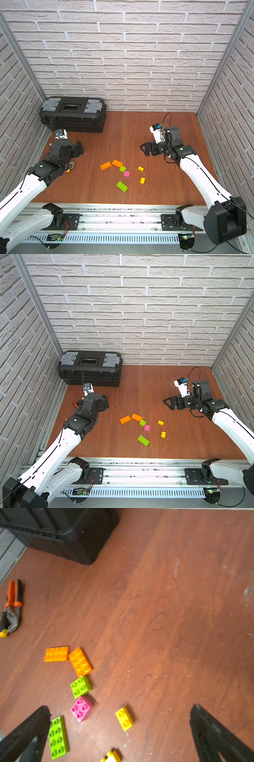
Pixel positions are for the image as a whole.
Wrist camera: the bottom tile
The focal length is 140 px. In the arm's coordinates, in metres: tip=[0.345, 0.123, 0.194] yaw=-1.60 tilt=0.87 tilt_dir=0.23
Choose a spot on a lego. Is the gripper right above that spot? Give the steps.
Lego: at (81, 708)
Spot straight below the gripper: (150, 700)
Gap right in the image ≈ -0.135 m
Gap up in the image ≈ -0.017 m
Image right, in the arm's axes = (cos(yaw), sin(yaw)) = (cos(-1.60), sin(-1.60)) = (-0.029, -1.000)
Image up, in the arm's axes = (-sin(yaw), cos(yaw)) = (1.000, -0.029)
Move = gap right × image right + gap up × image up = -0.135 × (-0.029, -1.000) + (-0.017) × (1.000, -0.029) = (-0.013, 0.135) m
New position = tip + move = (0.345, 0.123) + (-0.013, 0.135) = (0.332, 0.258) m
Length of the move = √((-0.013)² + 0.135²) = 0.136 m
Lined up (within 0.02 m)? 0.136 ≥ 0.02, so no
